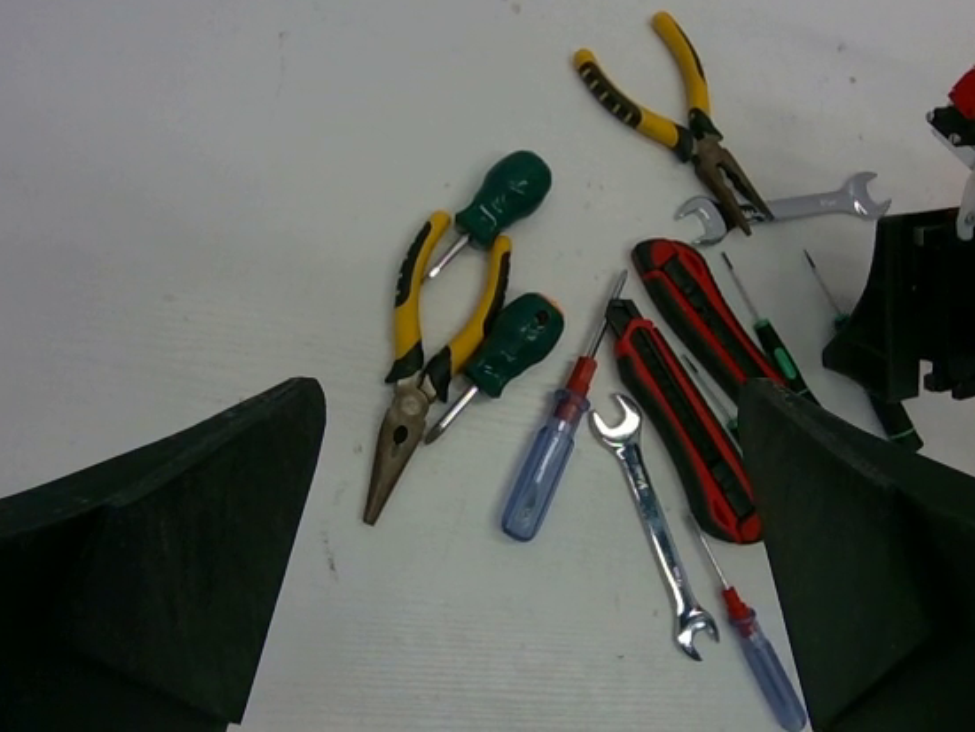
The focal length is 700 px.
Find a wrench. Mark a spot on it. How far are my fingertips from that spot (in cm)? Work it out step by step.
Where the fingertips would meet: pixel (528, 393), depth ≈ 14.9 cm
Wrench: pixel (690, 617), depth ≈ 37.4 cm
Forward = object depth − fingertip depth = 37.4 − 14.9 = 22.5 cm
Right of the fingertips ≈ 7.9 cm
Down from the fingertips ≈ 14.7 cm
Total distance = √(forward² + right² + down²) = √(22.5² + 7.9² + 14.7²) = 28.0 cm
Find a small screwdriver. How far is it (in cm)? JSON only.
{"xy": [529, 500], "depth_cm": 35.1}
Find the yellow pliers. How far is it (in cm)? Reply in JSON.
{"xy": [695, 142], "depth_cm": 43.7}
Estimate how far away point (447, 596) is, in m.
0.341
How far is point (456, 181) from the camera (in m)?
0.391
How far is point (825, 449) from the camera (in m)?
0.102
